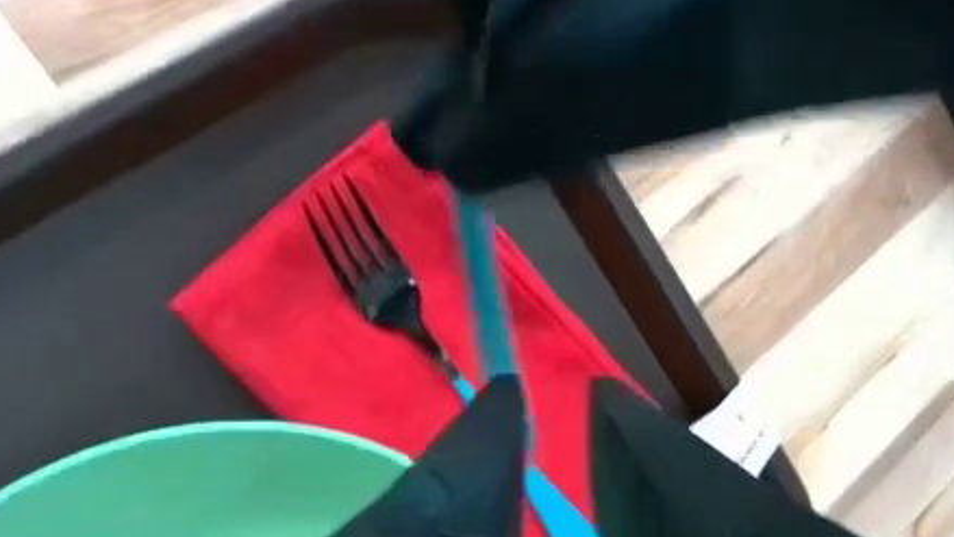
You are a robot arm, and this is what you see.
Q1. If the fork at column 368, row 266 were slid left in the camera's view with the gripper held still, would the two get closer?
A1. no

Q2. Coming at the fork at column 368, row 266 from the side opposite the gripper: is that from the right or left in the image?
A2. left

